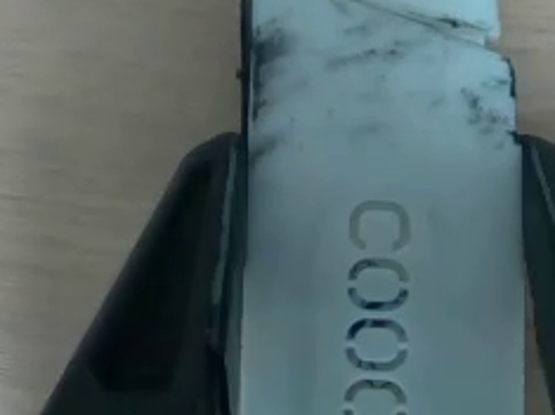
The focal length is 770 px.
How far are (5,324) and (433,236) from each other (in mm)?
81

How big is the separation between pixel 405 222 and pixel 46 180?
7.2 cm

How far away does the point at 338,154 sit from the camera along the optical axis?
0.412 feet

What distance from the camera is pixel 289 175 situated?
0.123 metres

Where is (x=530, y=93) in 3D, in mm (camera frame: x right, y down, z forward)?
(50, -23, 150)

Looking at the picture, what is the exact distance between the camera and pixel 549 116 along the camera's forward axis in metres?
0.149

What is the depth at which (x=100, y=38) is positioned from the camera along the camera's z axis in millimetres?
157

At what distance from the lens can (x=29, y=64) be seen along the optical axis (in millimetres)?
157

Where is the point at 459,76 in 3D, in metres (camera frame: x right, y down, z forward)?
(0.032, -0.023, 0.132)

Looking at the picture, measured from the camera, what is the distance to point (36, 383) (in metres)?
0.146

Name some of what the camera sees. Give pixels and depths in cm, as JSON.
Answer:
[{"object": "blade", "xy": [388, 112], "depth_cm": 12.9}]

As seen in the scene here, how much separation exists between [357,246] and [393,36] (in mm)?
39

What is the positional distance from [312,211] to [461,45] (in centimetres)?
4.2

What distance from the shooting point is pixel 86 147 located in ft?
0.501

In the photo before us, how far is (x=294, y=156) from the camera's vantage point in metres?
0.124
